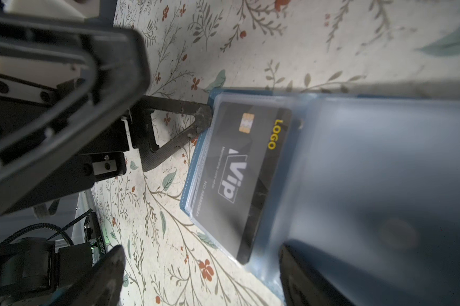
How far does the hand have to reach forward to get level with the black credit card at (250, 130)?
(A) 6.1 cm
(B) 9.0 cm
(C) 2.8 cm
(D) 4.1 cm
(D) 4.1 cm
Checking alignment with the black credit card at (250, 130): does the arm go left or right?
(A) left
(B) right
(B) right
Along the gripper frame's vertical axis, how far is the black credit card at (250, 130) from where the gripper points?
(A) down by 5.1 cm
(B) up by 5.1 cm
(B) up by 5.1 cm
